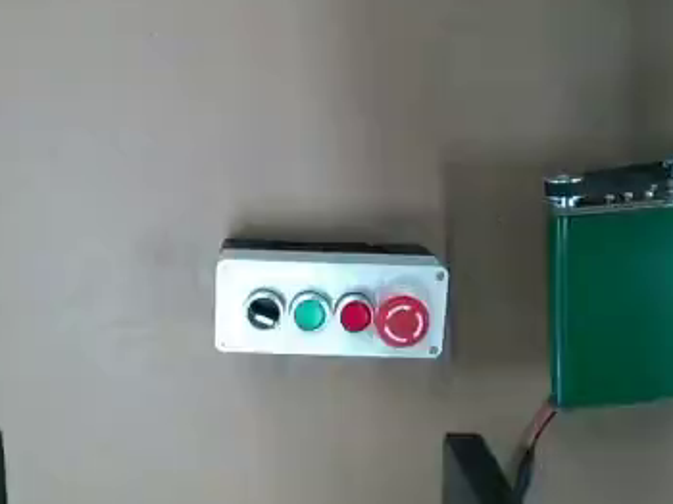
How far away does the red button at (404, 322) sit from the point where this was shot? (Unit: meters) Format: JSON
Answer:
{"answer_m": 0.531}
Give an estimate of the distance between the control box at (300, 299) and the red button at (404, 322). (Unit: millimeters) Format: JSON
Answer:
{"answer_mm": 76}
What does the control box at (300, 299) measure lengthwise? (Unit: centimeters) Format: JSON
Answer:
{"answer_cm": 17.0}
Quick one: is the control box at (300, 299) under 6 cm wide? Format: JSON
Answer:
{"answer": false}
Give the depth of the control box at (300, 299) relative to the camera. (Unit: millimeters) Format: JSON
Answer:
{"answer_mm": 541}
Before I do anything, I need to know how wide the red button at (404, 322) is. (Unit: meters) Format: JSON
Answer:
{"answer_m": 0.036}
